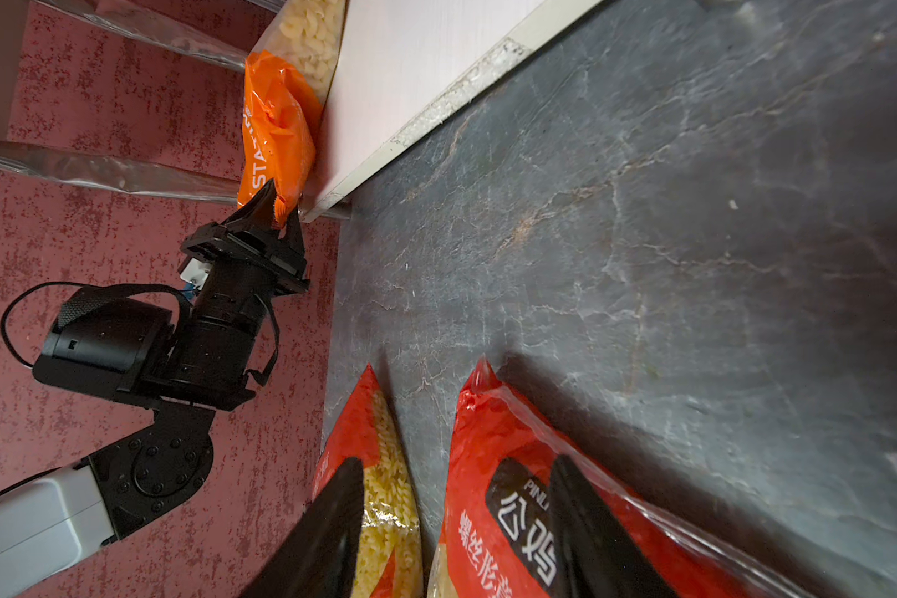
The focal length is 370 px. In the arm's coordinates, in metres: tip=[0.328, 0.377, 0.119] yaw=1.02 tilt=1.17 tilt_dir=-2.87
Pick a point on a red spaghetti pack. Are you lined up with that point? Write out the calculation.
Red spaghetti pack: at (495, 557)
Going straight down, the gripper lands at: (673, 432)
Offset right in the image ~ -0.053 m
Offset up in the image ~ -0.050 m
Image right, in the arm's axes = (cos(yaw), sin(yaw)) = (cos(1.02), sin(1.02)) = (0.523, 0.852)
Image up, in the arm's axes = (-sin(yaw), cos(yaw)) = (-0.852, 0.523)
Move = offset right * image right + offset up * image up = -0.053 * (0.523, 0.852) + (-0.050) * (-0.852, 0.523) = (0.015, -0.071) m
New position = tip + move = (0.328, 0.377) + (0.015, -0.071) = (0.343, 0.306) m
Length of the move = sqrt(0.015**2 + (-0.071)**2) = 0.073 m
Lined up (within 0.02 m)? 0.073 >= 0.02, so no
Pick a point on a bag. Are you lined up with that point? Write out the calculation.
Bag: at (292, 60)
Going straight down, the gripper lands at: (673, 432)
Offset right in the image ~ -0.245 m
Offset up in the image ~ 0.277 m
Image right, in the arm's axes = (cos(yaw), sin(yaw)) = (cos(1.02), sin(1.02)) = (0.523, 0.852)
Image up, in the arm's axes = (-sin(yaw), cos(yaw)) = (-0.852, 0.523)
Move = offset right * image right + offset up * image up = -0.245 * (0.523, 0.852) + 0.277 * (-0.852, 0.523) = (-0.364, -0.064) m
New position = tip + move = (0.328, 0.377) + (-0.364, -0.064) = (-0.036, 0.313) m
Length of the move = sqrt((-0.364)**2 + (-0.064)**2) = 0.370 m
Lined up (within 0.02 m)? 0.370 >= 0.02, so no
